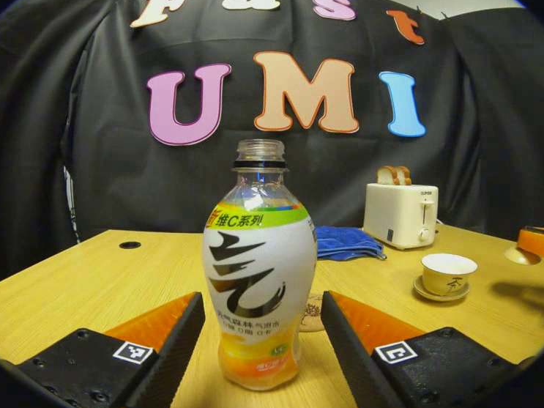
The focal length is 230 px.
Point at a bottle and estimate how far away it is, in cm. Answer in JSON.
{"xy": [259, 234], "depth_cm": 11.1}
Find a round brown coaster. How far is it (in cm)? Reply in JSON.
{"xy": [311, 324], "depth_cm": 22.9}
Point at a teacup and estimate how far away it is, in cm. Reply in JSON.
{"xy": [438, 272], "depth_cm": 23.0}
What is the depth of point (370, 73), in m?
0.725
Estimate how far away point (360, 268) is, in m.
0.403
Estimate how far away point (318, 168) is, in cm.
75.7
